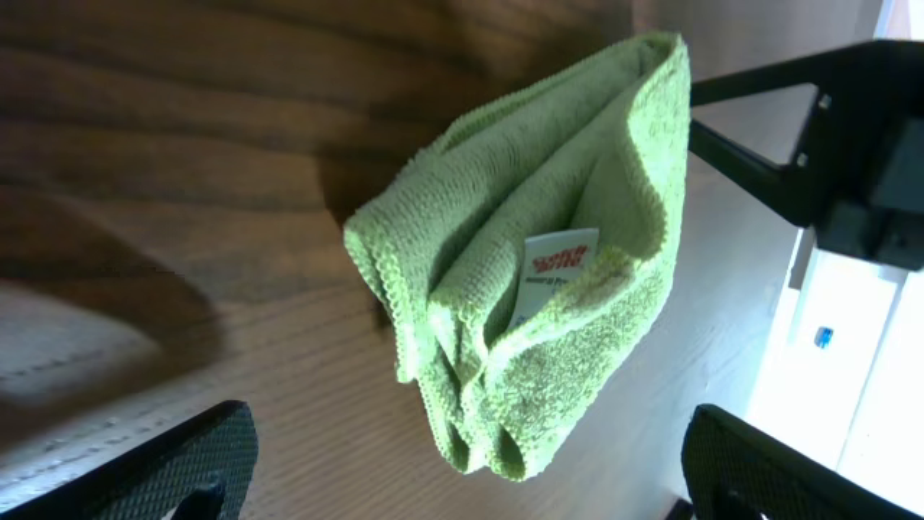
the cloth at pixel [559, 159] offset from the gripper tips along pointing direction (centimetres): 5.7
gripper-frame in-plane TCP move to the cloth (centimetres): right by 2.7, then up by 4.1
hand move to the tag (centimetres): right by 2.5, then up by 2.2, then forward by 3.6
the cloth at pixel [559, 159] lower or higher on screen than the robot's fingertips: higher
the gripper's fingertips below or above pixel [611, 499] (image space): above
